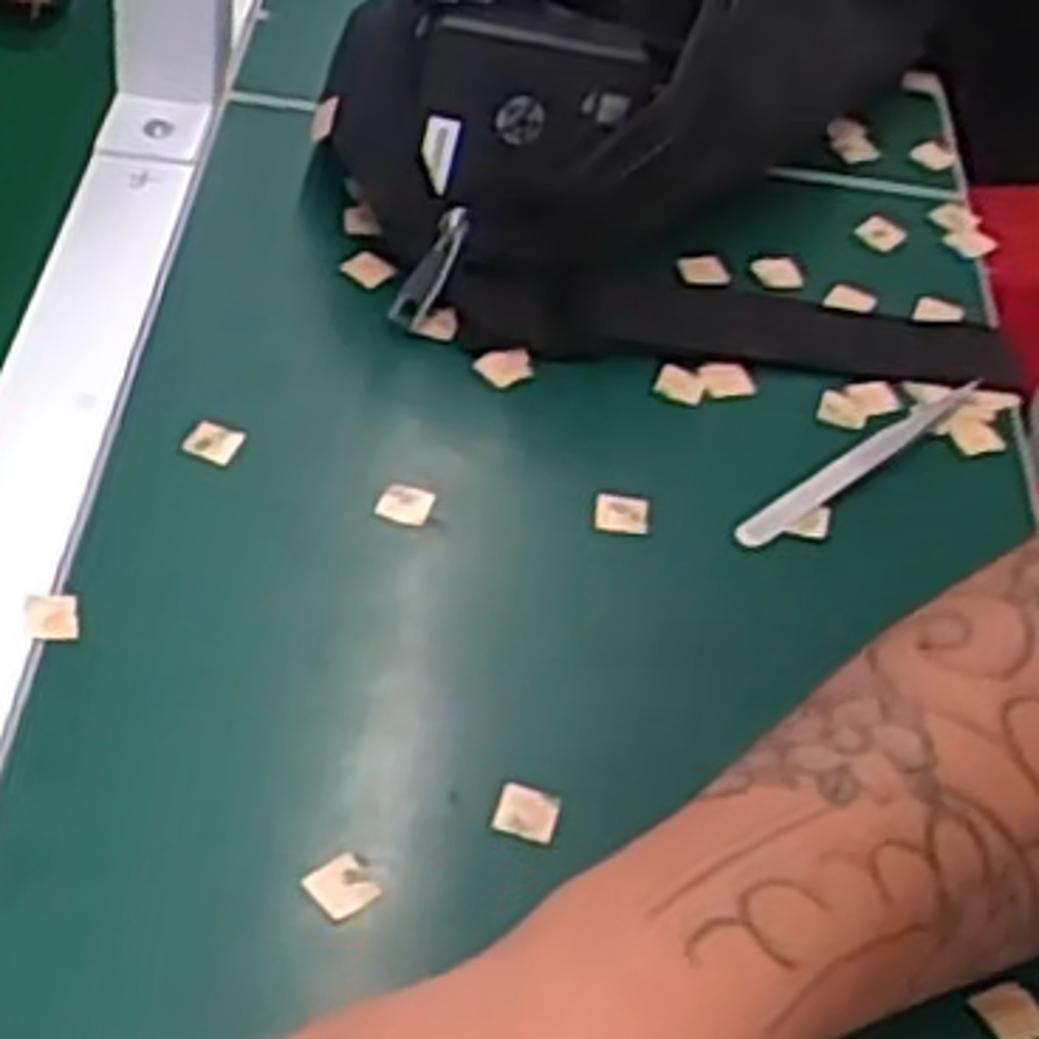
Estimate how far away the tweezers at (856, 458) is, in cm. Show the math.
Opposite edges: (739, 546), (969, 385)
Physical size parallel to the image plane ≈ 9.3 cm
Size in the image = √((969 − 739)² + (546 − 385)²) = 281 px
Focal length ≈ 1670 px
Depth = focal length × physical size ÷ size in the image = 1670 × 9.3 ÷ 281 = 55.3 cm
